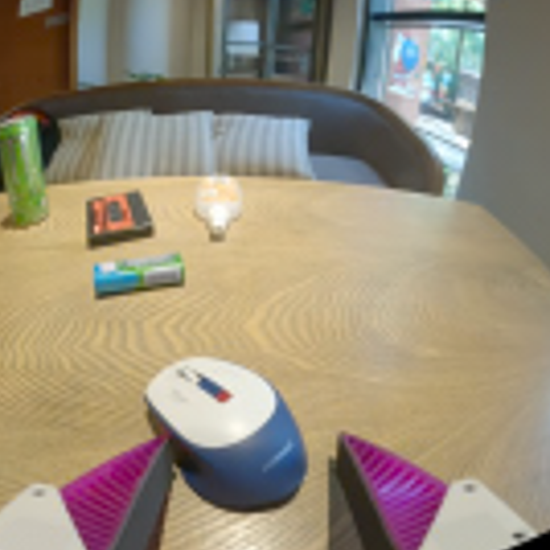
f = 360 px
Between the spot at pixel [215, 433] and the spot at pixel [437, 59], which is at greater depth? the spot at pixel [437, 59]
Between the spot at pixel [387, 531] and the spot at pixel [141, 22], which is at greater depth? the spot at pixel [141, 22]
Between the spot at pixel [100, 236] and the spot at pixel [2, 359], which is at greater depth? the spot at pixel [100, 236]
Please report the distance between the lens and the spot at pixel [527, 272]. 17.1 in
